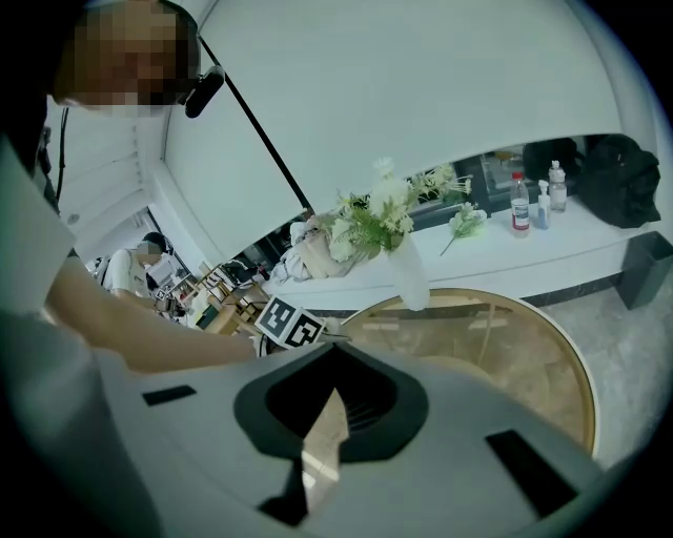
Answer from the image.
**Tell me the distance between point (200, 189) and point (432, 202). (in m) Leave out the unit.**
2.17

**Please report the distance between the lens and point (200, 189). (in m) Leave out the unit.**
1.31

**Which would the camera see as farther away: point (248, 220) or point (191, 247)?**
point (191, 247)

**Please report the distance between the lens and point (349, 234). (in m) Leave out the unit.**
0.24

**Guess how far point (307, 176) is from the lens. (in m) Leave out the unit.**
0.79

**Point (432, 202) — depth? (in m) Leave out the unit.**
0.90

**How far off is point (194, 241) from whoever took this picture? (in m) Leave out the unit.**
1.73

